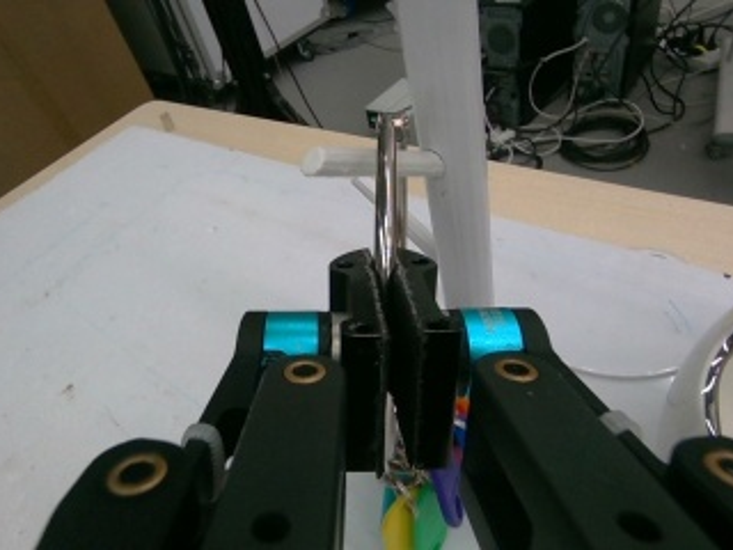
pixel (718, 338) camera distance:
0.144 m
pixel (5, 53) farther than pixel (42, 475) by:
1.245 m
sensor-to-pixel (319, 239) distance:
0.355 m
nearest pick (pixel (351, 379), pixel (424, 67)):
pixel (351, 379)
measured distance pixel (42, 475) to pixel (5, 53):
1.789 m
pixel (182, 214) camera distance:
0.419 m
